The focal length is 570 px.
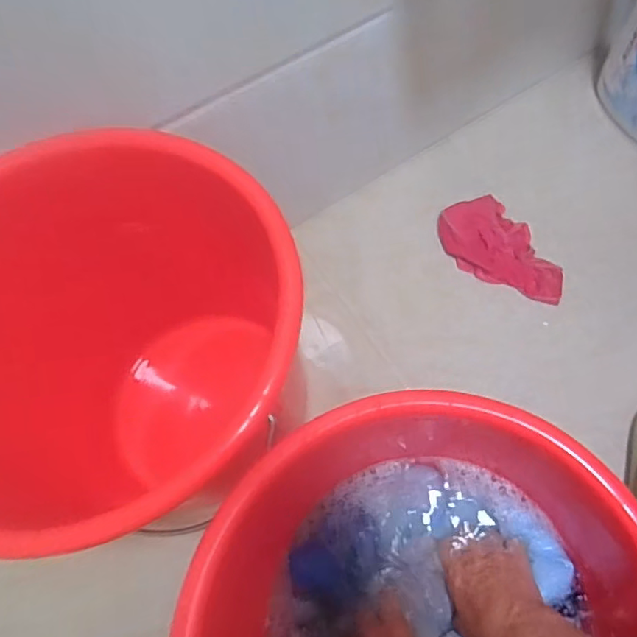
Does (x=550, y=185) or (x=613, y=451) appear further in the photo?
(x=550, y=185)

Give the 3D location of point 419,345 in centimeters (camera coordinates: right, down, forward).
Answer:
(15.1, 3.9, 80.6)

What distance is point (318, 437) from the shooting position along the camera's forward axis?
431mm

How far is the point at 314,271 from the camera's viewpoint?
2.812 ft

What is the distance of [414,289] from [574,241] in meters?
0.258

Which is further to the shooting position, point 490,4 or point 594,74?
point 594,74

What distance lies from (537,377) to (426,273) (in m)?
0.223

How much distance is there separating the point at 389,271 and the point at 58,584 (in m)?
0.596

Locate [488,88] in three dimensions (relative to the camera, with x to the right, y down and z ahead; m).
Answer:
(0.268, -0.358, 0.854)

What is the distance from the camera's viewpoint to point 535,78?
90.3 centimetres

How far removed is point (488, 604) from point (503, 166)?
653 millimetres

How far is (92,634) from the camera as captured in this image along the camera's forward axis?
75.1cm

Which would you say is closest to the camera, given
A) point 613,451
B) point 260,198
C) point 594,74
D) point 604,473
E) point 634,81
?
point 604,473

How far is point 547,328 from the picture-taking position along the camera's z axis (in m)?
0.767

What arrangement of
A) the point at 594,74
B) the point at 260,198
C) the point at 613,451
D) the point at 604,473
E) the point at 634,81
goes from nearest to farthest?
the point at 604,473, the point at 260,198, the point at 613,451, the point at 634,81, the point at 594,74

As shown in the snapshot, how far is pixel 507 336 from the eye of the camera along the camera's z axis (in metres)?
0.778

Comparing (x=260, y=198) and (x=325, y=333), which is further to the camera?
(x=325, y=333)

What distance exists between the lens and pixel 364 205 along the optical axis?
865 mm

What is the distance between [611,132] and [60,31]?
2.574 feet

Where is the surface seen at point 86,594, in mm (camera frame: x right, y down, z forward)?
(-285, 351, 767)

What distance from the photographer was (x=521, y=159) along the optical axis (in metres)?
0.867

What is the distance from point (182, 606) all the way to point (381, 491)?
0.682 ft

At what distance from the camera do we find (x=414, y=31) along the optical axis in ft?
2.275
